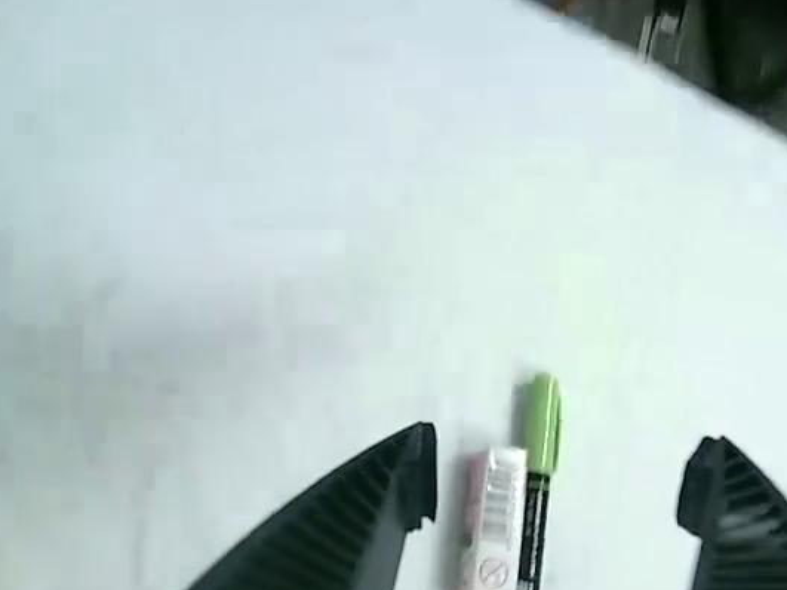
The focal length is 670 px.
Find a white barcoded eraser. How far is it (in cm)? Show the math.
Pixel: (498, 473)
Edges: (466, 532), (520, 536)
Size in the image = sqrt((520 - 466)^2 + (536 - 532)^2) = 54 px
Real size: about 2.0 cm
Depth = focal length * real size / size in the image = 670 * 2.0 / 54 = 24.8 cm
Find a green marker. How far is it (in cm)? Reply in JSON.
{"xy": [544, 408], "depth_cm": 26.9}
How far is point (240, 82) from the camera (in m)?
0.297
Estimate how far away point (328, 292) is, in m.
0.273
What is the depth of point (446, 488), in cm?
25.7
